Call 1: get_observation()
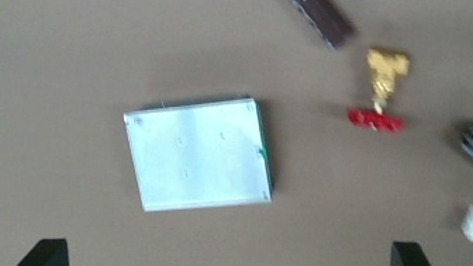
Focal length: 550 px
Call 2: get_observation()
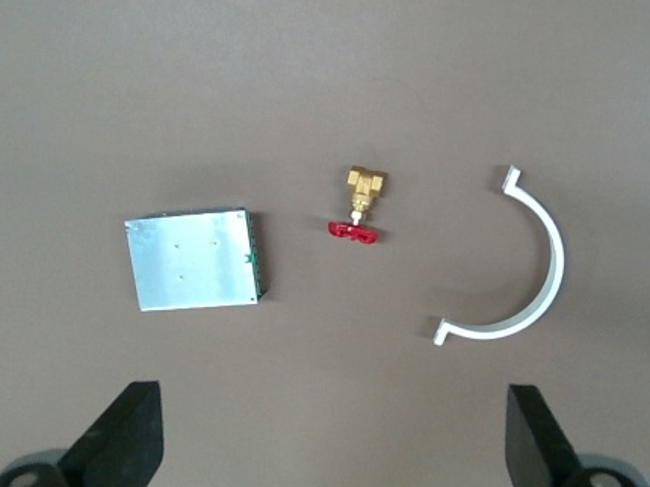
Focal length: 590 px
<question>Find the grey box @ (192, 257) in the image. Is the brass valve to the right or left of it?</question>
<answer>right</answer>
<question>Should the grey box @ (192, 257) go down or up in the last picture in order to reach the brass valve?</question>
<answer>up</answer>
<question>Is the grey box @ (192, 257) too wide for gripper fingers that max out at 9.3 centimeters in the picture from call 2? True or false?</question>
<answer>true</answer>
